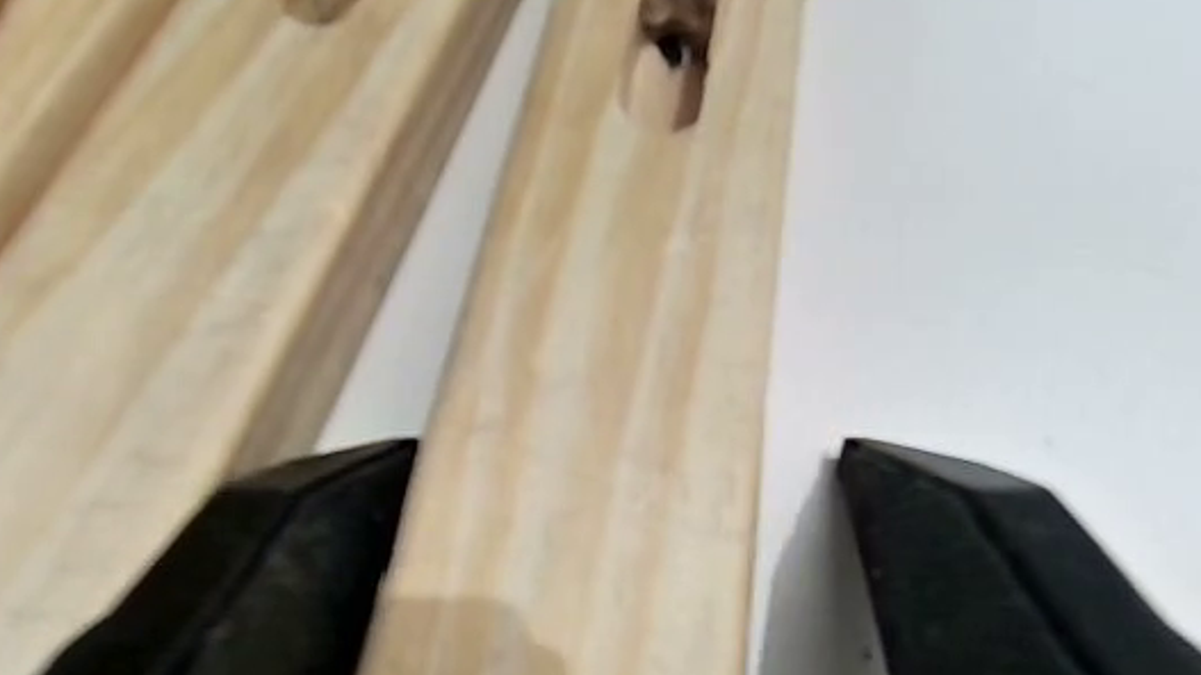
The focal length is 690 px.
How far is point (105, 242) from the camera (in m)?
0.098
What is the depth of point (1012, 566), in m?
0.062
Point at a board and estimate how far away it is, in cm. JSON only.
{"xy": [156, 345], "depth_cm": 9.2}
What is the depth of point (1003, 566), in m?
0.063
